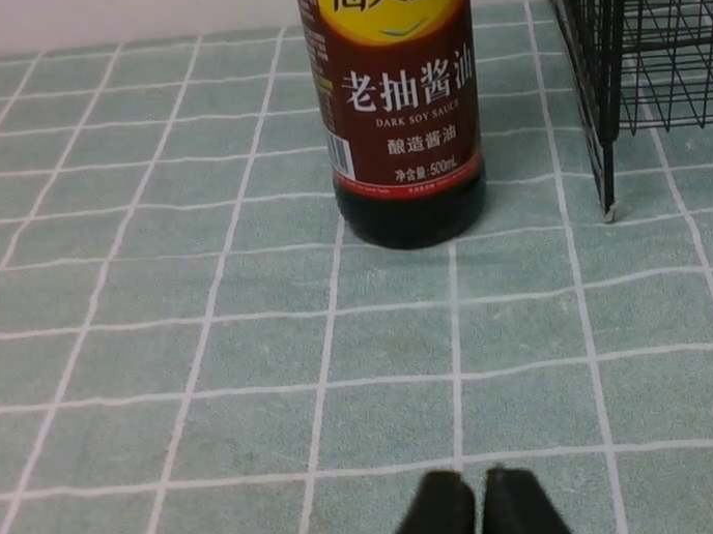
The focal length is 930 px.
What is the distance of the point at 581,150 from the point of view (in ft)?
1.356

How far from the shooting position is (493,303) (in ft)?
1.112

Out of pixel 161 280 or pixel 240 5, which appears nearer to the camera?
pixel 161 280

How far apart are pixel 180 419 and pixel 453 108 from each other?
145 millimetres

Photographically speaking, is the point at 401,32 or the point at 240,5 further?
the point at 240,5

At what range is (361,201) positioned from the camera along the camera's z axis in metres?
0.362

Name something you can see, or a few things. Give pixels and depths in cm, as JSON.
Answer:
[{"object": "dark soy sauce bottle", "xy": [401, 78], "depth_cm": 32.5}, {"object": "tabletop", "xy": [102, 357], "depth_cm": 34.5}]

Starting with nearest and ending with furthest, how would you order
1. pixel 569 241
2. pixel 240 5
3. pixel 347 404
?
pixel 347 404 → pixel 569 241 → pixel 240 5

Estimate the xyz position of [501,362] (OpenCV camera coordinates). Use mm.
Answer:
(49, 33, 314)

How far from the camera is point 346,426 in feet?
0.986

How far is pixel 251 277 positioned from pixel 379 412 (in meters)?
0.094

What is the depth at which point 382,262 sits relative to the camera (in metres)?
0.368

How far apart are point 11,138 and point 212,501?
275 millimetres

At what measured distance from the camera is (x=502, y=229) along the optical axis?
37.5 centimetres

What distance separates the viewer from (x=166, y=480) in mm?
293

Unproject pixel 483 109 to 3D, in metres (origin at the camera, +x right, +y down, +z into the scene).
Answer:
(0.062, -0.077, 0.457)

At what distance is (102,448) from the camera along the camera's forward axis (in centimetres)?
30.9

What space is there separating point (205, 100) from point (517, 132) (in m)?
0.166
